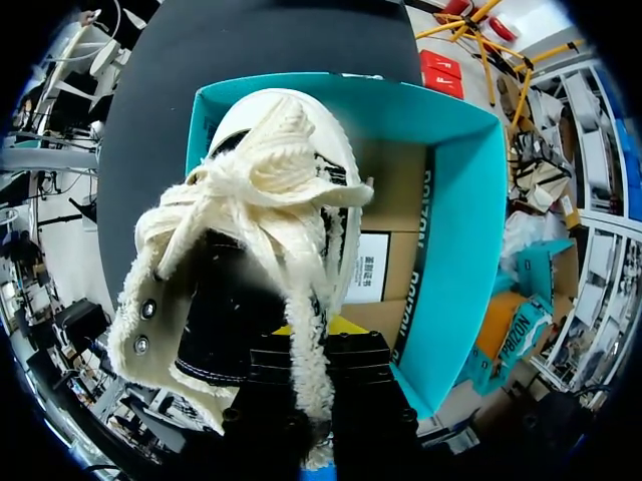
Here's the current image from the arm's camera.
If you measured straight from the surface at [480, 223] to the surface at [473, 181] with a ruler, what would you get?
49 mm
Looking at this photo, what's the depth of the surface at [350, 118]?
207 mm
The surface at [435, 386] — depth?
211 mm
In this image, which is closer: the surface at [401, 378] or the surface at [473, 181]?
the surface at [473, 181]
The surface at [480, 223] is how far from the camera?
180 mm
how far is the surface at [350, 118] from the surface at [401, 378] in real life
402 mm
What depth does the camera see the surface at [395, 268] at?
316 mm
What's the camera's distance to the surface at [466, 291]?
195 mm
